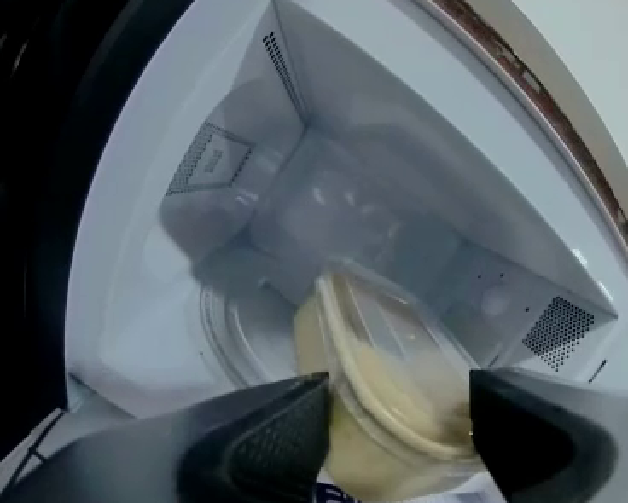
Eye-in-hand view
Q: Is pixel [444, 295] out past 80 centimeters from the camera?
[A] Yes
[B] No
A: B
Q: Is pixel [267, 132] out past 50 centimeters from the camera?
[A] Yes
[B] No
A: B
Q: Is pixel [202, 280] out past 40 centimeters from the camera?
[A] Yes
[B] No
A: B
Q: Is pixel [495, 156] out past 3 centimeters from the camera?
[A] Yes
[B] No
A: A
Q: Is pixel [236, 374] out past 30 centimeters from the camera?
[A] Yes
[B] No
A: B
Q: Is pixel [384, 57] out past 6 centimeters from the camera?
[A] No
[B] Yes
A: B
